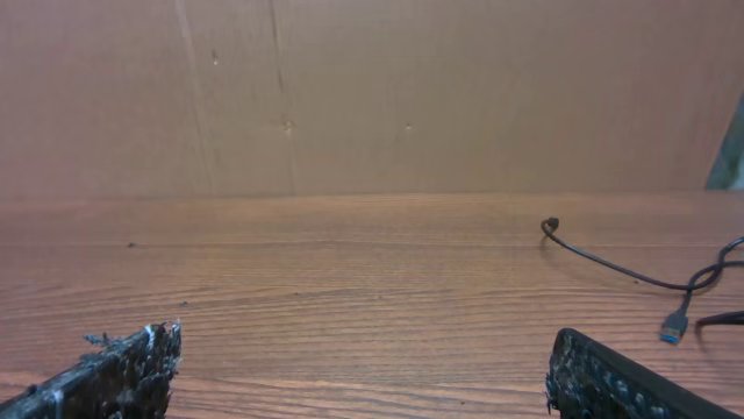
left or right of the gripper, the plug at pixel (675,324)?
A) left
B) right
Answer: B
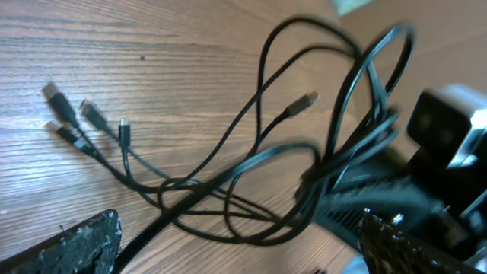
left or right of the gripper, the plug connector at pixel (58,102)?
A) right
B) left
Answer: B
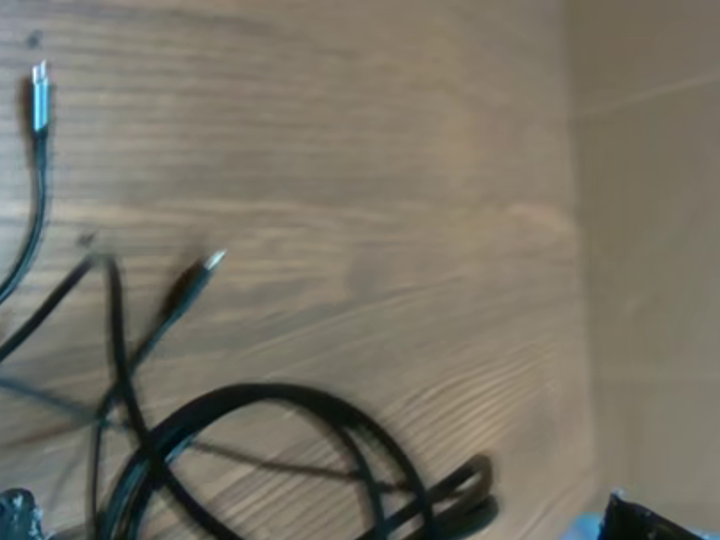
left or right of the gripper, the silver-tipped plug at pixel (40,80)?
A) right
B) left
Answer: B
